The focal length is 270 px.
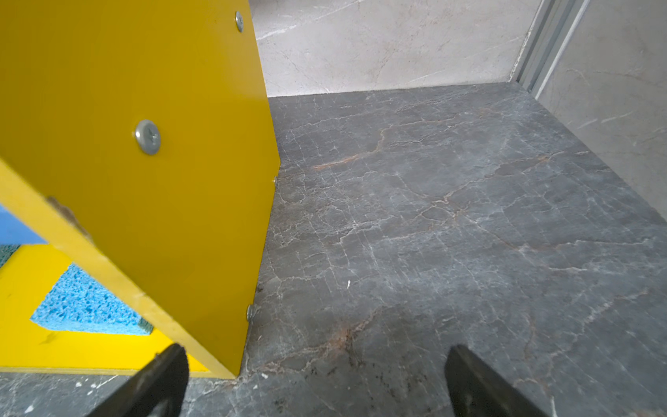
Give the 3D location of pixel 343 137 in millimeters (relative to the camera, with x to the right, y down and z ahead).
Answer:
(11, -81, 326)

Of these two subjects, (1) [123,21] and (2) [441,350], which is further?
(2) [441,350]

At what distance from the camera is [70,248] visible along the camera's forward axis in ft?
0.210

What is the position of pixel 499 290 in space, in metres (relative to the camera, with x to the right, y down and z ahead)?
(0.117, 0.054, 0.198)

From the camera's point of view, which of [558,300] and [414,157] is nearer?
[558,300]

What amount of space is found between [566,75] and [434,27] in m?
0.188

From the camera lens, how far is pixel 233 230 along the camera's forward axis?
15.6 cm

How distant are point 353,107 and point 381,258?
0.756ft

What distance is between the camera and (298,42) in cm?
38.5

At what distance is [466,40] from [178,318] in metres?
0.473

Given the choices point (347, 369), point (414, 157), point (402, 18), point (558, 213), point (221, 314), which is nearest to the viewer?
point (221, 314)

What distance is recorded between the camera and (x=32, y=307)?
180 millimetres

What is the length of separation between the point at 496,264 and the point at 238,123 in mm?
210

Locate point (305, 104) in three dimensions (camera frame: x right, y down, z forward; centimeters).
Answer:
(-4.2, -14.3, 38.4)

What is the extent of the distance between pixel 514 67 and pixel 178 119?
0.497 meters

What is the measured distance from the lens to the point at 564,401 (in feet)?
0.511

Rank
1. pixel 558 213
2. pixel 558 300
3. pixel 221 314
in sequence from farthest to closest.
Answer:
pixel 558 213 → pixel 558 300 → pixel 221 314

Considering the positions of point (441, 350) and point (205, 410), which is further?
point (441, 350)

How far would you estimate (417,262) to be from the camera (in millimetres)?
213

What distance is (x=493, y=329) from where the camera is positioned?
0.591 feet

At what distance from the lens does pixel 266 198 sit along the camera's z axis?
0.231m

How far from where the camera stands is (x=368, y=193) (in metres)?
0.263

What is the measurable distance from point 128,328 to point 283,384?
10.0cm
